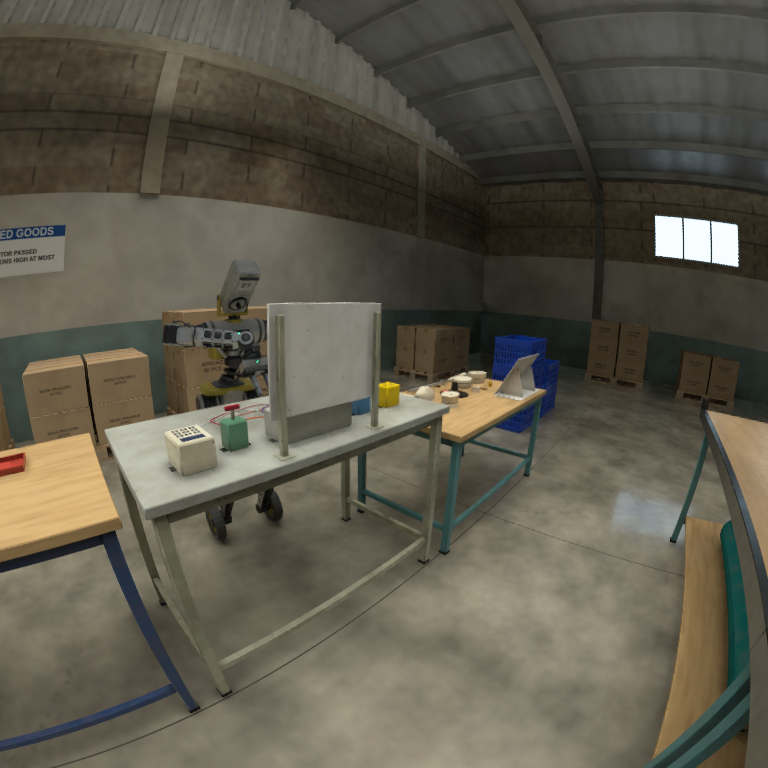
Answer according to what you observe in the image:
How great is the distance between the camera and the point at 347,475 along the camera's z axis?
81.79 inches

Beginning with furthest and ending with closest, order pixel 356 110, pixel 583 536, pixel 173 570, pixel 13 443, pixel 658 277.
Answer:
pixel 658 277 → pixel 356 110 → pixel 13 443 → pixel 583 536 → pixel 173 570

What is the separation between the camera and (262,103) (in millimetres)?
3918

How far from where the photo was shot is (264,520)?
208.2 cm

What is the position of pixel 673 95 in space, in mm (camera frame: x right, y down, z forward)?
(4670, -4654, 3428)

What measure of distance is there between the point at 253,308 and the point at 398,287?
3738 mm

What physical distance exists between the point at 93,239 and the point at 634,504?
547.8cm

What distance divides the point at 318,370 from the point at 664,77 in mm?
6830

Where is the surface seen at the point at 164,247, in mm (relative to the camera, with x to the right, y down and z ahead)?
(-2491, -1549, 3552)

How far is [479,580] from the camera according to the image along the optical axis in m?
1.63

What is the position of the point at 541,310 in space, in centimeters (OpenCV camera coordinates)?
(376.8, -175.8, 830.6)

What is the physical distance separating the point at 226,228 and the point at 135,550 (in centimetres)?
381.8

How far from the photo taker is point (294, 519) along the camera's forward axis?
2.12m

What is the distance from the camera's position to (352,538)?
6.480 feet

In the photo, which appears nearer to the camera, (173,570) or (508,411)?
(173,570)

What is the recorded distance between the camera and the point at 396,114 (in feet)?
18.86

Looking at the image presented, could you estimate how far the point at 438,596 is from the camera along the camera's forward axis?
1.53m

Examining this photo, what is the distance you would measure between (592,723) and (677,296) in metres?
8.23

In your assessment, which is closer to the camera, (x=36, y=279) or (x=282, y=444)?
(x=282, y=444)

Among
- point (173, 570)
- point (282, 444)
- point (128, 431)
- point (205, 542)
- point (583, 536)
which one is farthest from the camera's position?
point (583, 536)

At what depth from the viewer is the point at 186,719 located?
771 mm

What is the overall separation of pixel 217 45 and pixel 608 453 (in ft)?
22.05
